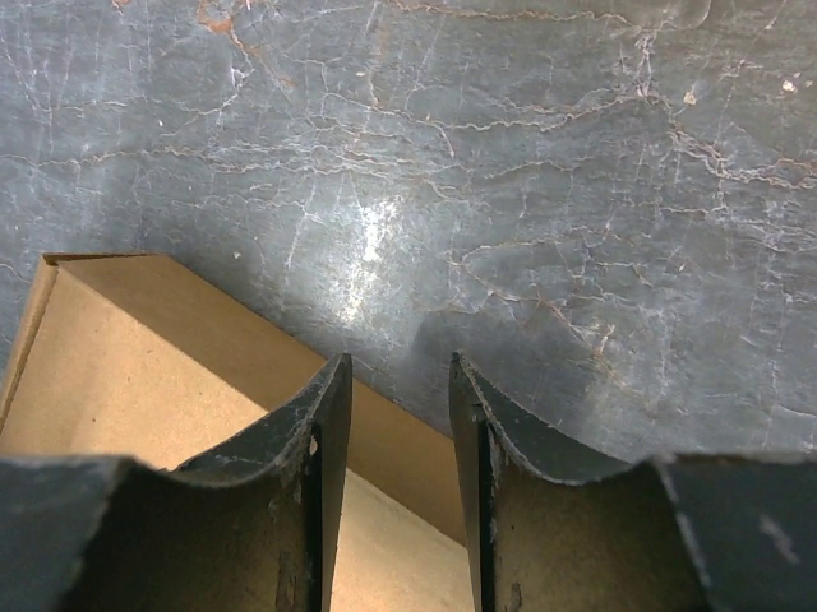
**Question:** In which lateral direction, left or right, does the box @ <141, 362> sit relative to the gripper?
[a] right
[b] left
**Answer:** [b]

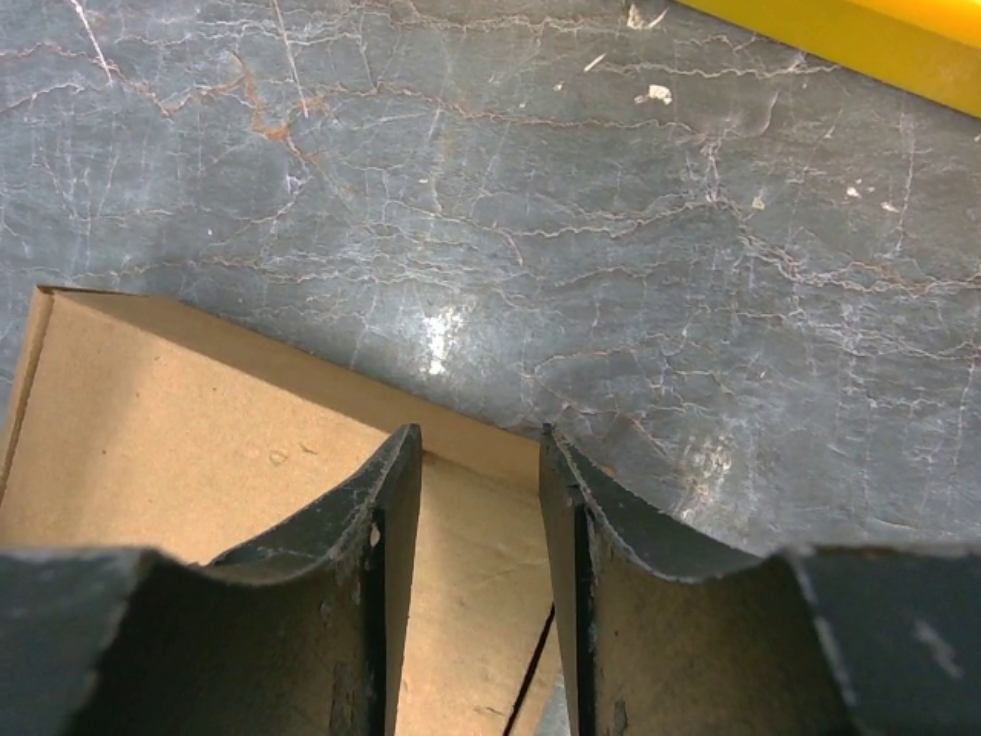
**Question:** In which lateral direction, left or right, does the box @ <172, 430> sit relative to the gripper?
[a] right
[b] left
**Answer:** [b]

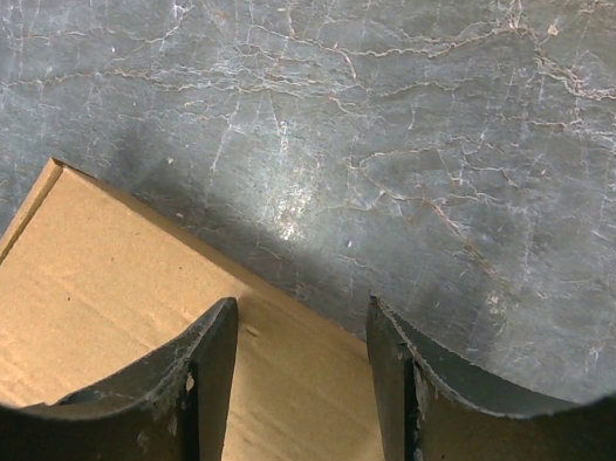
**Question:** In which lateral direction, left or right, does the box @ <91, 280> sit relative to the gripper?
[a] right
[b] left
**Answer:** [b]

